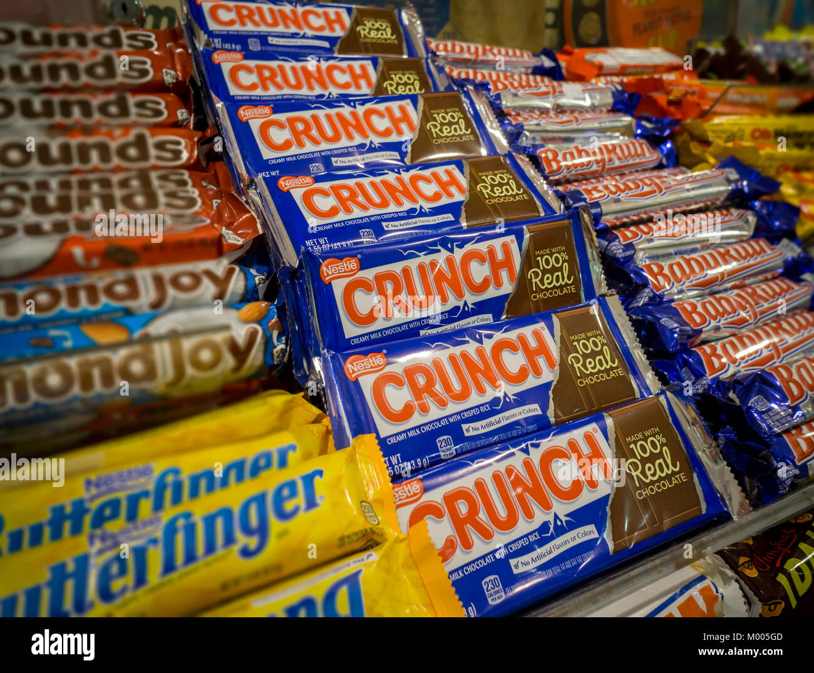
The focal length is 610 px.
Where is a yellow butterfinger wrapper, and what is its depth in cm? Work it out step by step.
Pixel: (362, 586)
Edge pixels: (203, 613), (445, 572)
Size in the image = √((445 − 203)² + (613 − 572)²) = 245 px
Actual size ≈ 9.0 cm
Depth = focal length × actual size ÷ size in the image = 610 × 9.0 ÷ 245 = 22.4 cm
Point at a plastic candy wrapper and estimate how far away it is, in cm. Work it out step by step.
Pixel: (570, 502)
Edge pixels: (401, 526), (719, 456)
Size in the image = √((719 − 401)² + (526 − 456)²) = 326 px
Actual size ≈ 14.5 cm
Depth = focal length × actual size ÷ size in the image = 610 × 14.5 ÷ 326 = 27.1 cm
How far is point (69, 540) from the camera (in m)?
0.20
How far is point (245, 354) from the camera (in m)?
0.26
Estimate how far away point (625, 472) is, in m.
0.28
